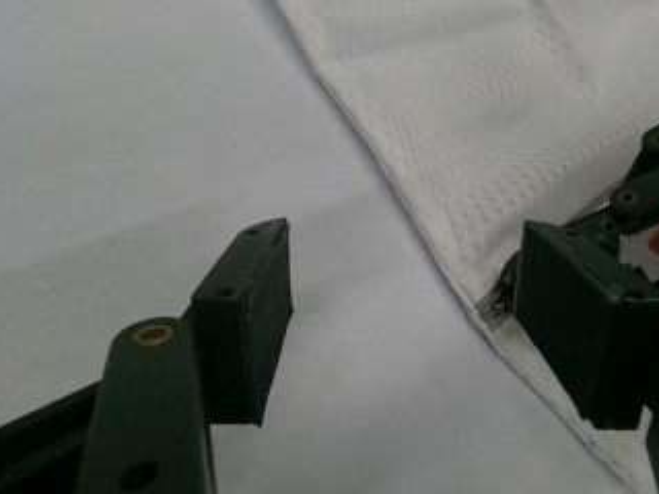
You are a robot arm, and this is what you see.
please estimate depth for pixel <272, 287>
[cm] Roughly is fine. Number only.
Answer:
9
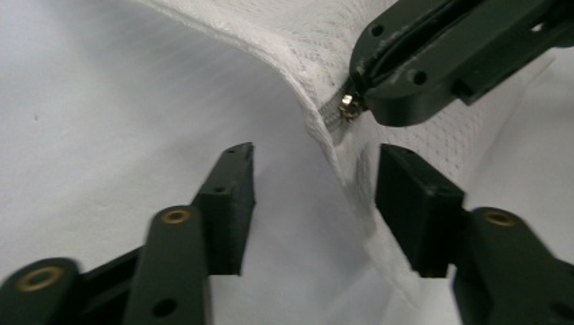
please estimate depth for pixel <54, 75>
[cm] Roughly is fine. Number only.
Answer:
12
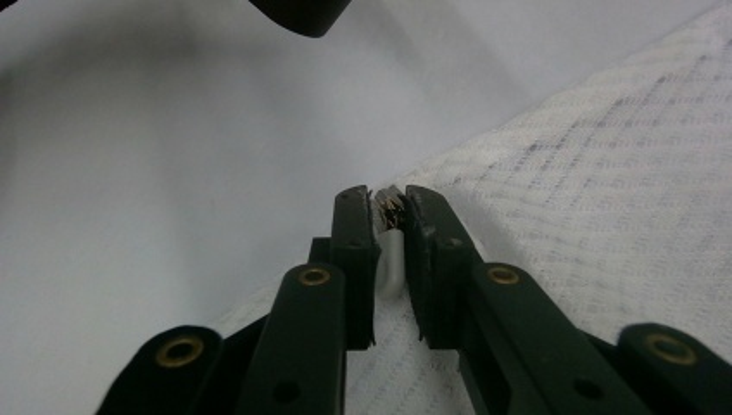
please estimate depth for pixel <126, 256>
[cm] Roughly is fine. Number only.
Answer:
13
